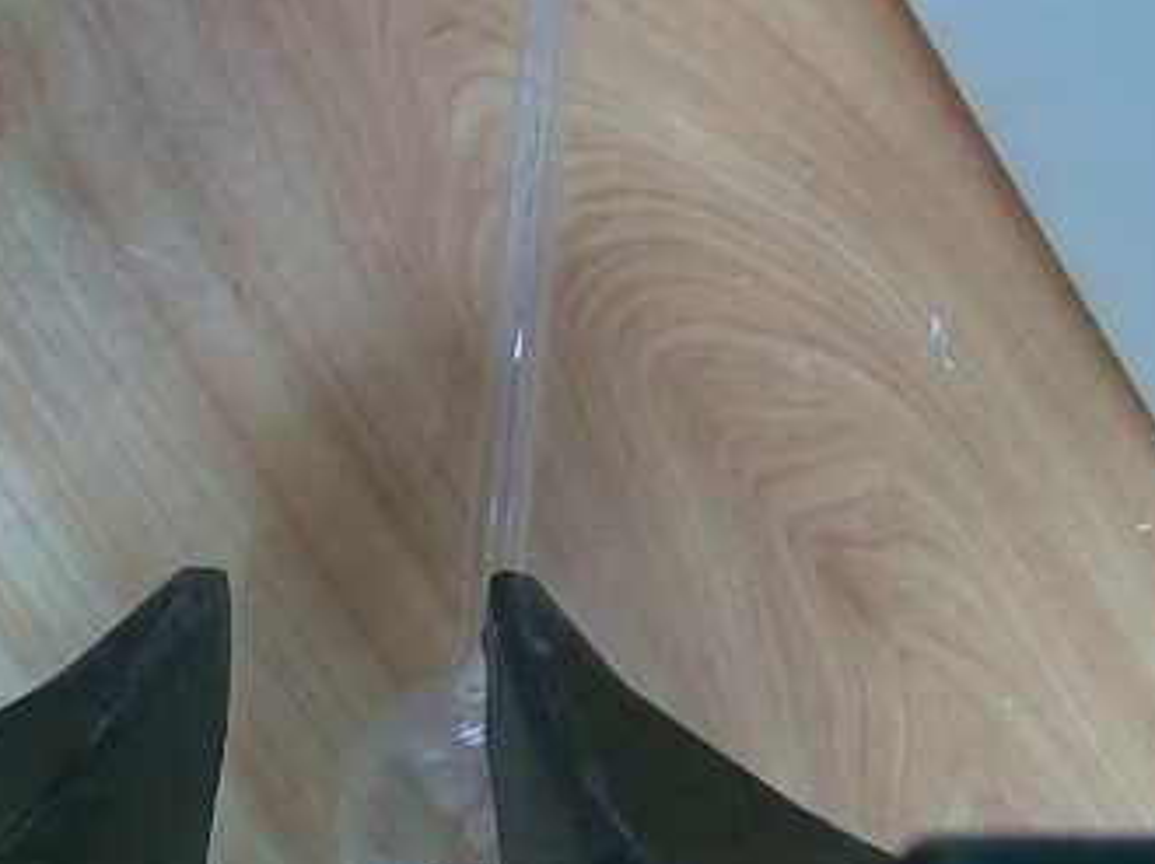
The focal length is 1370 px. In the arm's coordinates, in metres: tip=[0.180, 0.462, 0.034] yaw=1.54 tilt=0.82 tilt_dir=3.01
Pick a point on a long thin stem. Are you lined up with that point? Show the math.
Long thin stem: pixel (526, 232)
Spot straight below the gripper: (344, 584)
Offset right in the image: about 0.022 m
Offset up in the image: about 0.043 m
Image right, in the arm's axes = (cos(yaw), sin(yaw)) = (cos(1.54), sin(1.54)) = (0.031, 1.000)
Image up, in the arm's axes = (-sin(yaw), cos(yaw)) = (-1.000, 0.031)
Move = offset right * image right + offset up * image up = 0.022 * (0.031, 1.000) + 0.043 * (-1.000, 0.031) = (-0.042, 0.023) m
Target = tip + move = (0.180, 0.462) + (-0.042, 0.023) = (0.138, 0.485) m
Distance to move = sqrt((-0.042)^2 + 0.023^2) = 0.048 m
Lined up (within 0.02 m)? 0.048 >= 0.02, so no
